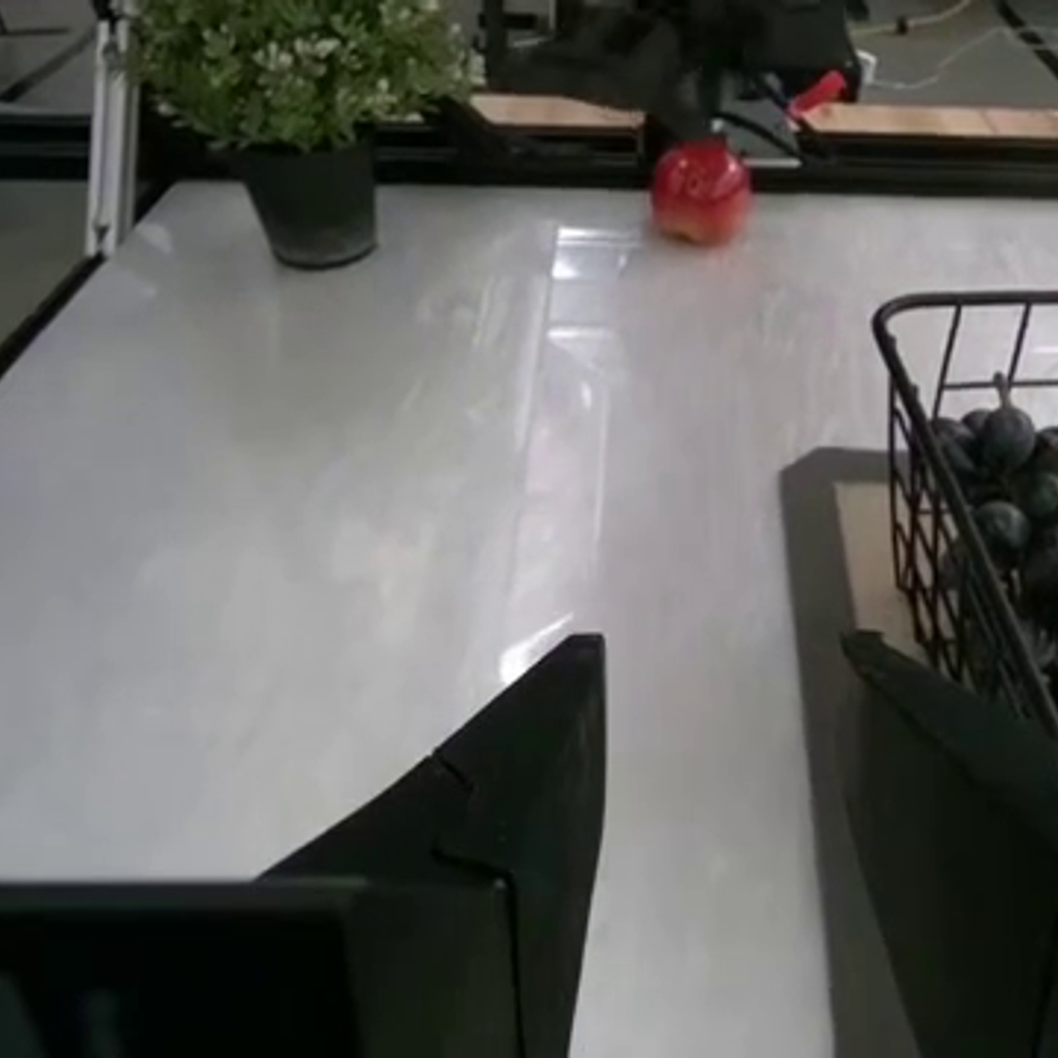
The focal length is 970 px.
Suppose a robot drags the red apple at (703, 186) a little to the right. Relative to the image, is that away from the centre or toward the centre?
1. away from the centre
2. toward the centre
1.
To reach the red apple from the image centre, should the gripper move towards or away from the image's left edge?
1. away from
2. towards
1.
